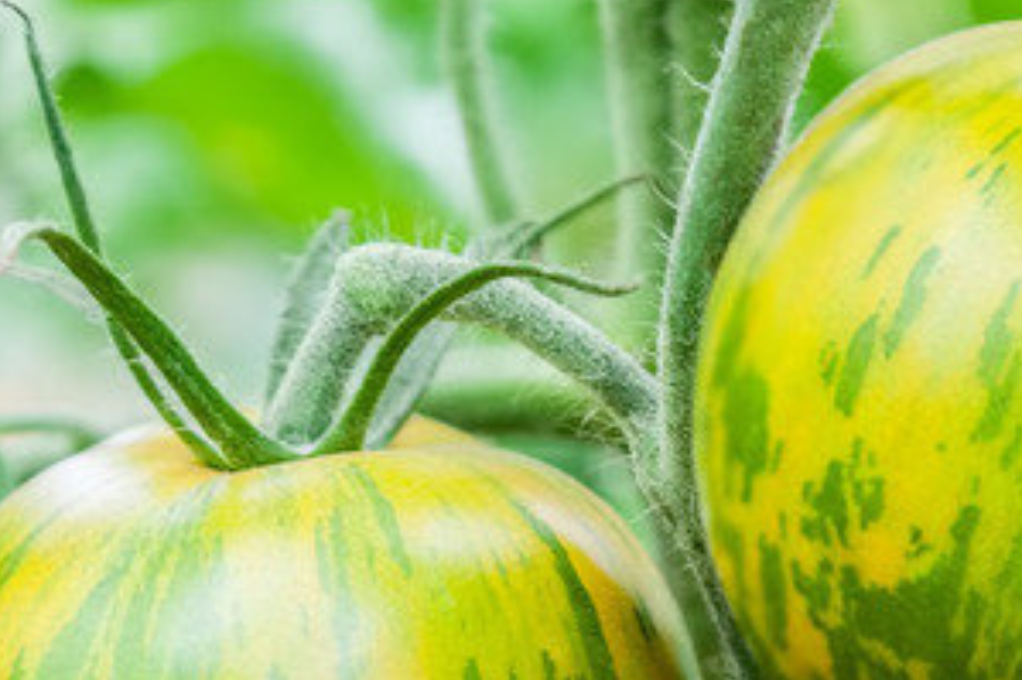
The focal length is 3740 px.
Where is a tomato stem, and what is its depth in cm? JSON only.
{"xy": [87, 213], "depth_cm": 26.4}
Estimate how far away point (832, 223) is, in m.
0.247
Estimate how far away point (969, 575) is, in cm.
24.4
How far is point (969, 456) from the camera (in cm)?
24.2
